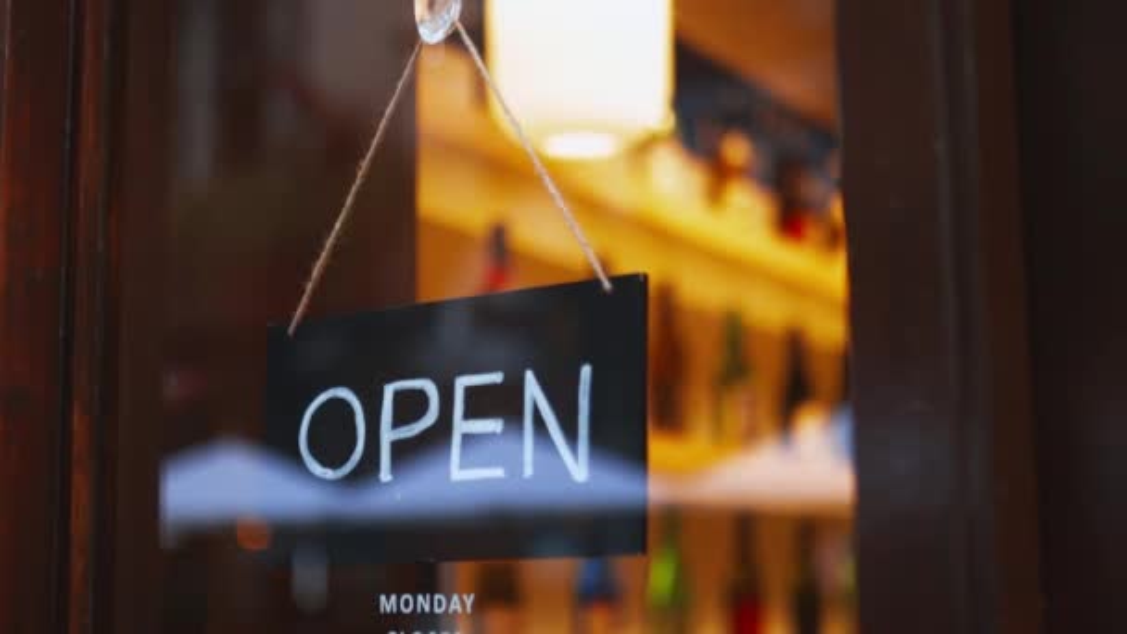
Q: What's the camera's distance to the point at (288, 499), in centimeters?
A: About 189.5 cm
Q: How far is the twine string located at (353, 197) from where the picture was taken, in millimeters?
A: About 1927 mm
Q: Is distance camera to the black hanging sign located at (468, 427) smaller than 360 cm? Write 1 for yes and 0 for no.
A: 1
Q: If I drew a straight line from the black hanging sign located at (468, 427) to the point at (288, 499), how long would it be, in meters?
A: About 0.177 m
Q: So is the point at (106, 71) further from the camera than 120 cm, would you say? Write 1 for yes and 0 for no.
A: 1
